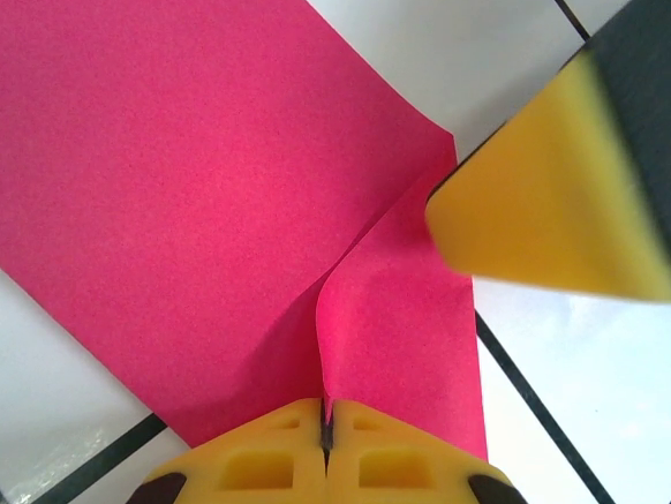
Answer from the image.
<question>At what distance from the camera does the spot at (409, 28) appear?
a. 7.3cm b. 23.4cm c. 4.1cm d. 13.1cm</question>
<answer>d</answer>
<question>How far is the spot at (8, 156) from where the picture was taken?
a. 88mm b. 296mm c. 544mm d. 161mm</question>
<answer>a</answer>
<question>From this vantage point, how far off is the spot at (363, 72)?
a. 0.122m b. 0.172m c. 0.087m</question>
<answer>a</answer>
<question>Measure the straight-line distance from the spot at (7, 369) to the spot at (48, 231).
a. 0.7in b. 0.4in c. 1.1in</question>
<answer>c</answer>
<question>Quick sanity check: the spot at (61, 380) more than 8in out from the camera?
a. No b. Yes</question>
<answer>a</answer>
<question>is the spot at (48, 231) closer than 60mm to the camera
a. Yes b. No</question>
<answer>b</answer>
